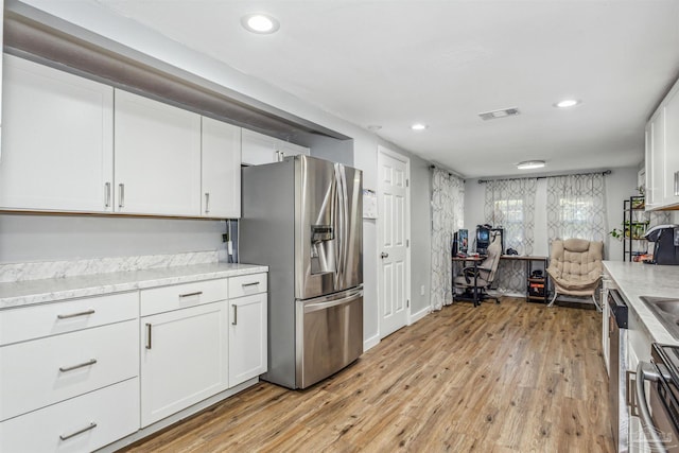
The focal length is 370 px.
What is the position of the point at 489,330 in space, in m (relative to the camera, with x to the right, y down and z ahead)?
(1.80, 1.24, 4.42)

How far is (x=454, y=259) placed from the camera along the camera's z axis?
6090 mm

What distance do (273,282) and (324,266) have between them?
0.41 m

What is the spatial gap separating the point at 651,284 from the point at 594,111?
1.65 metres

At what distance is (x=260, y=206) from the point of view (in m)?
2.86

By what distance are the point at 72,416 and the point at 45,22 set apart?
1.79 m

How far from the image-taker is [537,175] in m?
6.52

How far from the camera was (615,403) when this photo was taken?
1882 millimetres

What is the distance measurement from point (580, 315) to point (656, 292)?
12.4 feet

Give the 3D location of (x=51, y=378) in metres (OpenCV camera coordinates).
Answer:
(-1.32, 0.69, 1.69)

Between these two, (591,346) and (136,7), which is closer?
(136,7)

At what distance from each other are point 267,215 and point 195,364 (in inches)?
44.5

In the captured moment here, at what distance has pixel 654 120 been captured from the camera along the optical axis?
9.69 feet

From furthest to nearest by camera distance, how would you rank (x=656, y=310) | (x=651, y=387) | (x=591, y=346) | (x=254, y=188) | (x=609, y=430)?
1. (x=591, y=346)
2. (x=254, y=188)
3. (x=609, y=430)
4. (x=656, y=310)
5. (x=651, y=387)

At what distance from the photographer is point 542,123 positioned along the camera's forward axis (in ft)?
11.4

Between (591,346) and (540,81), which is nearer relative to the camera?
(540,81)

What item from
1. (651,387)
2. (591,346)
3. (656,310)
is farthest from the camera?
(591,346)

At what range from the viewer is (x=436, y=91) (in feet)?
8.91

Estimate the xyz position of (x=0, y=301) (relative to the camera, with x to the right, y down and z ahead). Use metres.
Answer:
(-1.40, 0.31, 1.52)

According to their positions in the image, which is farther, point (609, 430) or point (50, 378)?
point (609, 430)

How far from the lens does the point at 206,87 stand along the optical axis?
227 cm

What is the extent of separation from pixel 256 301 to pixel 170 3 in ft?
6.26

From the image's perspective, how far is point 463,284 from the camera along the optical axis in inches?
237
